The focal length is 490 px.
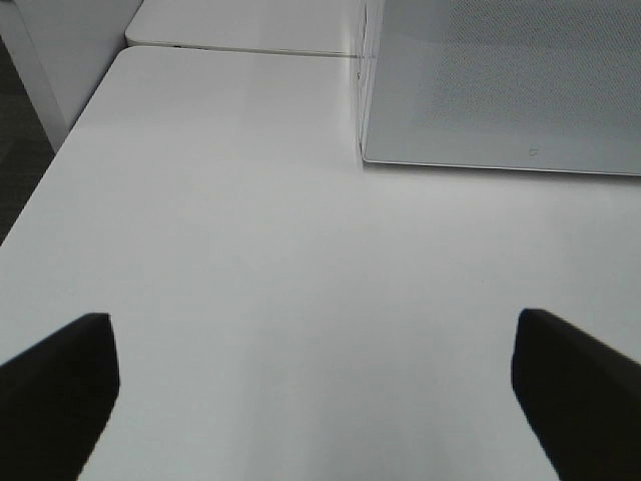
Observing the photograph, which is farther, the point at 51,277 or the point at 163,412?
the point at 51,277

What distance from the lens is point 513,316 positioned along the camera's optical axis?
404 mm

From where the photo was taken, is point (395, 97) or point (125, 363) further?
point (395, 97)

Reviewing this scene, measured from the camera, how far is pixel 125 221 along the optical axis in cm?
46.9

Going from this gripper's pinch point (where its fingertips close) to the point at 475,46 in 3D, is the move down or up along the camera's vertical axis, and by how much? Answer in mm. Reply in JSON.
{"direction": "up", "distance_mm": 171}

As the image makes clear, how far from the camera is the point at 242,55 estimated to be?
0.666 metres

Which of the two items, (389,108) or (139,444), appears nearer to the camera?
(139,444)

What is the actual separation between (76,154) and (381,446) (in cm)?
42.1

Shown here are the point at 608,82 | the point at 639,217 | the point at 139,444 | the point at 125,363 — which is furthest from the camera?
the point at 639,217

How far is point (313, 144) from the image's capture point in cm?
54.7

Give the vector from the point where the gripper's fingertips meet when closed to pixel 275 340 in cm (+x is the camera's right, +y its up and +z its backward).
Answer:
(-3.3, -6.4, -26.8)

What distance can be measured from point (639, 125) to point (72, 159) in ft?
1.828

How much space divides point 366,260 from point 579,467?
0.345 meters

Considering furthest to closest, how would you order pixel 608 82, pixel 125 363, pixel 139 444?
pixel 608 82 > pixel 125 363 > pixel 139 444

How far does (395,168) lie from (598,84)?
194 millimetres

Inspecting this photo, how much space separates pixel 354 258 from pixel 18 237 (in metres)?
0.306

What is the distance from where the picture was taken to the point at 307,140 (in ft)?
1.806

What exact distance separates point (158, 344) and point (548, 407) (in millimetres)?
333

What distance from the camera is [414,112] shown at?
453mm

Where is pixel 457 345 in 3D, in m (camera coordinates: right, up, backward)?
(0.108, -0.099, -0.387)

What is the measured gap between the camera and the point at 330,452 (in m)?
0.334

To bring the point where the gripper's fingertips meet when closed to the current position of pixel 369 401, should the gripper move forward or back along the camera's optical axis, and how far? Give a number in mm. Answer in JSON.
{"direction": "forward", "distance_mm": 236}

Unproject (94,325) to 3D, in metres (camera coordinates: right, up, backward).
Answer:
(-0.049, -0.023, -0.108)

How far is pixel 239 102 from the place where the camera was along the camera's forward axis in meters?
0.596

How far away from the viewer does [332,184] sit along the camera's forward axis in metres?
0.504

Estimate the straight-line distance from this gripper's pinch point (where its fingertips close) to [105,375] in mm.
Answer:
49

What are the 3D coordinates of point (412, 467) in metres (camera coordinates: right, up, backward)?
(0.062, -0.164, -0.328)
